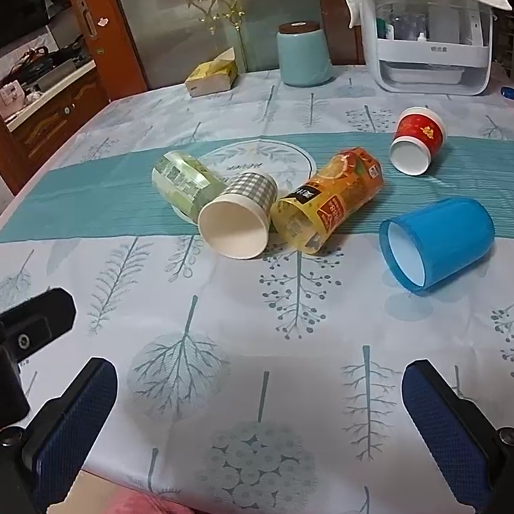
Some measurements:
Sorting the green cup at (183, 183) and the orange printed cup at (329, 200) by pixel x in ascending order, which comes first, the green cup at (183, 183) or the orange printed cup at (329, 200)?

The green cup.

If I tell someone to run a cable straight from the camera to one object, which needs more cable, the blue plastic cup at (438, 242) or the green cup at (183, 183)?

The green cup.

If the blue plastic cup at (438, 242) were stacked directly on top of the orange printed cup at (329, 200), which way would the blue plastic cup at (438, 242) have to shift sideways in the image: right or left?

Left.

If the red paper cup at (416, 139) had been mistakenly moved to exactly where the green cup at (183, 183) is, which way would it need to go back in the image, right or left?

Right.

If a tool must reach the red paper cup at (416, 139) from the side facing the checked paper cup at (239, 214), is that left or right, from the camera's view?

Left.

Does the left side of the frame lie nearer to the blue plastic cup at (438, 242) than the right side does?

No.

